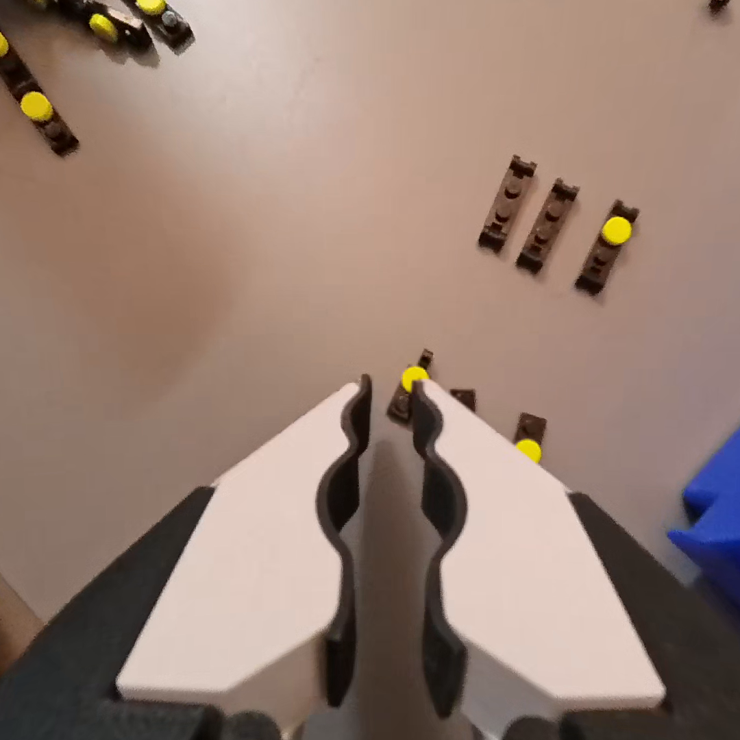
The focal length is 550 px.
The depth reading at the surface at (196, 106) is 0.187 metres.
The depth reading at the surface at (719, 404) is 0.166 metres.
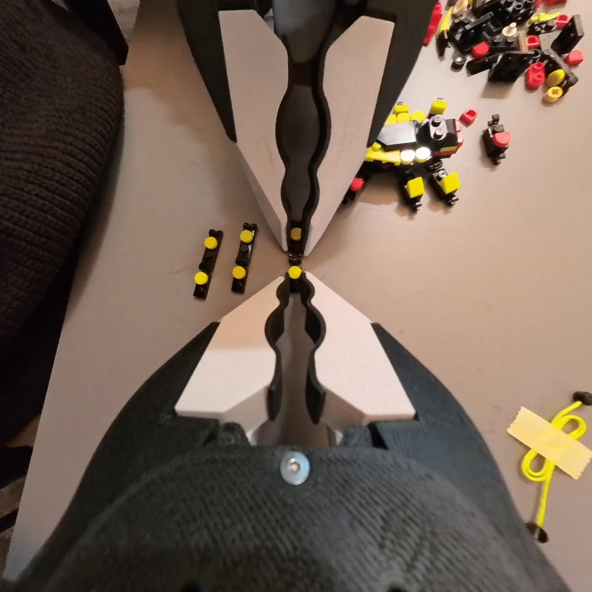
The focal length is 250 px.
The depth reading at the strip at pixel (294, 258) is 0.156 metres.
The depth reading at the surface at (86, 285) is 0.177 metres.
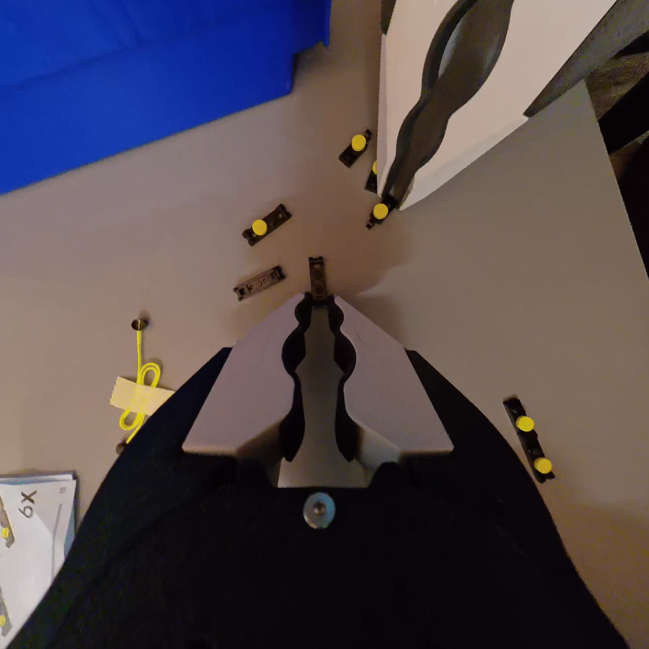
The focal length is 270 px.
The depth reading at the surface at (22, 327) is 0.152 metres.
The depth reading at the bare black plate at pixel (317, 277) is 0.153 metres.
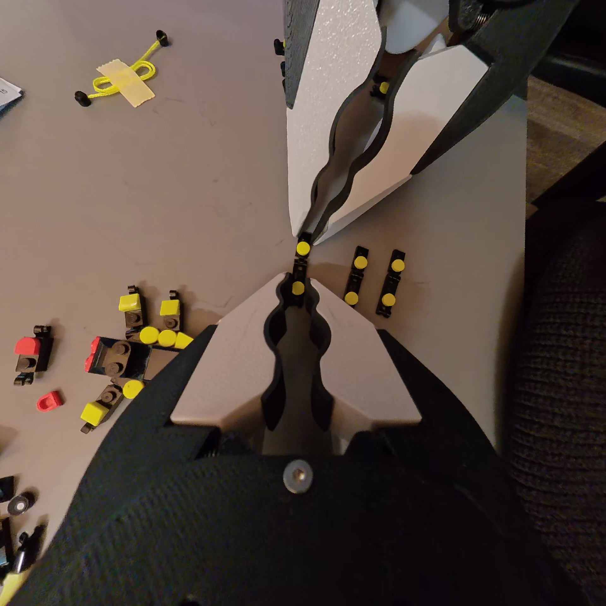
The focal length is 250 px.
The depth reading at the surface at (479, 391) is 0.163 metres.
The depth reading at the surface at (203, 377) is 0.075 metres.
